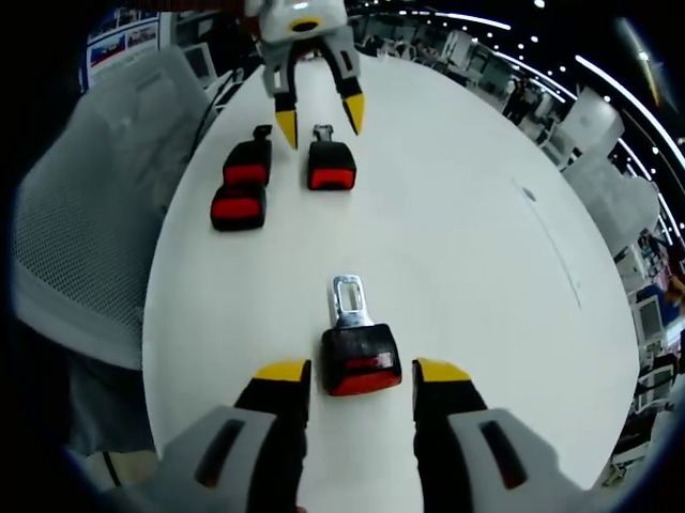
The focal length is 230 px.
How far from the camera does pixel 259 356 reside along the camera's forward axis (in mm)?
150

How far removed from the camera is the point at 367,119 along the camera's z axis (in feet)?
1.18

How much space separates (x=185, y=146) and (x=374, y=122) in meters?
0.33

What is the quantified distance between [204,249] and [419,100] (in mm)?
638

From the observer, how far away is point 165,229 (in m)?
0.18

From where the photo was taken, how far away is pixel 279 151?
10.59 inches

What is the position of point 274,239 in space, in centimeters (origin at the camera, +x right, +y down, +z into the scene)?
(-6.9, -2.0, 20.1)

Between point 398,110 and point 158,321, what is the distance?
1.813 ft

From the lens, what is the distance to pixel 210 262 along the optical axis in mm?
179

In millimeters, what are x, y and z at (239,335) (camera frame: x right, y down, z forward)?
(-85, 57, 155)

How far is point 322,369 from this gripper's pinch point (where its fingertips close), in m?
0.04

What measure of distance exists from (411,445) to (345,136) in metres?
0.39

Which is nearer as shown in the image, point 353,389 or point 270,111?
point 353,389

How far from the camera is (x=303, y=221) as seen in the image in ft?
0.71

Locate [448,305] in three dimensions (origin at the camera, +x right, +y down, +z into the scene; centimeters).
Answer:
(9.5, 4.1, 19.9)

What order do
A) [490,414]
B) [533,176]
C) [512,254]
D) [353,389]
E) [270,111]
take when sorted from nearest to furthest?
[490,414]
[353,389]
[512,254]
[270,111]
[533,176]

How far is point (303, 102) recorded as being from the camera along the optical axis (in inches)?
14.51

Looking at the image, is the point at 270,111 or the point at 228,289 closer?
the point at 228,289

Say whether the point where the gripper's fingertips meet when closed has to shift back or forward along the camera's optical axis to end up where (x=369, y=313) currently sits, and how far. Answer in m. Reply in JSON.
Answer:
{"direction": "forward", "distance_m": 0.057}

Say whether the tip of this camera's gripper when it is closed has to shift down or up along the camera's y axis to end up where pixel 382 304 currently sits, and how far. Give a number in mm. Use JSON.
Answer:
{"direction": "up", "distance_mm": 26}

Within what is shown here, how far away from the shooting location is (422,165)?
1.008 feet

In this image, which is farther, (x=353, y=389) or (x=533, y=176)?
(x=533, y=176)

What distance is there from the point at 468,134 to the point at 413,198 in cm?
37.0

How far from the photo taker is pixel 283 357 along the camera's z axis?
154 millimetres

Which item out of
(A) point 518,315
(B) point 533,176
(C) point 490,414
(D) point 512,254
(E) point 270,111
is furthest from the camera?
(B) point 533,176

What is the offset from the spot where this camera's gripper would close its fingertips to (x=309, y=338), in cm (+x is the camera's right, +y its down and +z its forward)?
(-3.4, -0.3, 3.9)

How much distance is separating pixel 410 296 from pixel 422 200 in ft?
0.43
